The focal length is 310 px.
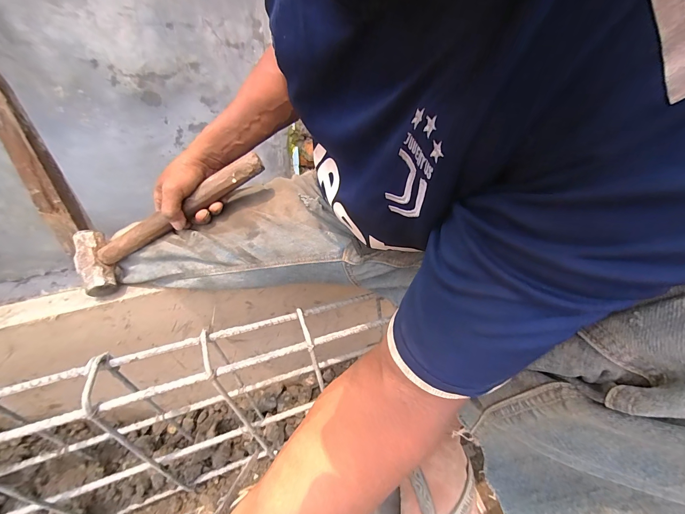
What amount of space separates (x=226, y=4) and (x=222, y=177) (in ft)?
2.79

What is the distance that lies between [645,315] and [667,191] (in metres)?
0.06

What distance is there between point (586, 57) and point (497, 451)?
306 millimetres

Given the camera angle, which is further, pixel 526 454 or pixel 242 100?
pixel 242 100

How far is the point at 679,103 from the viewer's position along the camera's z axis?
3.21 inches

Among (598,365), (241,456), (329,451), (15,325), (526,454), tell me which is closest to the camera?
(598,365)

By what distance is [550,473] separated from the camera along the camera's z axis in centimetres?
22.3

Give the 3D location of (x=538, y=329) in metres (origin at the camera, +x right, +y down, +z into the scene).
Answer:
(0.092, 0.034, 0.144)

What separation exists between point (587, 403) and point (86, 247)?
1.917 ft

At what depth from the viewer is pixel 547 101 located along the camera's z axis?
0.11m

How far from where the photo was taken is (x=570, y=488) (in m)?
0.20

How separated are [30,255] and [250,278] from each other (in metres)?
1.27

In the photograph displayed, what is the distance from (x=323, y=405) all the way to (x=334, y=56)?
0.825 ft

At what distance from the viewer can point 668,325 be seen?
118mm

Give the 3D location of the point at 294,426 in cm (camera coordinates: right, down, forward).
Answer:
(-10.4, 36.4, 66.2)

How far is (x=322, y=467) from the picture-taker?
0.21 meters

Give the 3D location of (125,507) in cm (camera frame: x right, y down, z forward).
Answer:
(-38.3, 44.3, 54.3)

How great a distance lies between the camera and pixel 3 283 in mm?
1182

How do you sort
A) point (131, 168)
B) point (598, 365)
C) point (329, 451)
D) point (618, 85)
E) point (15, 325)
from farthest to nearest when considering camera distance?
point (131, 168), point (15, 325), point (329, 451), point (598, 365), point (618, 85)

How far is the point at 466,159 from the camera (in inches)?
5.49

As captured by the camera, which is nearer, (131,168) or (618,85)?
(618,85)

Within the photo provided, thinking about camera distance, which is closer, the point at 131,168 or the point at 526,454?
the point at 526,454

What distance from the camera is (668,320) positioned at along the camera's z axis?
11.8cm
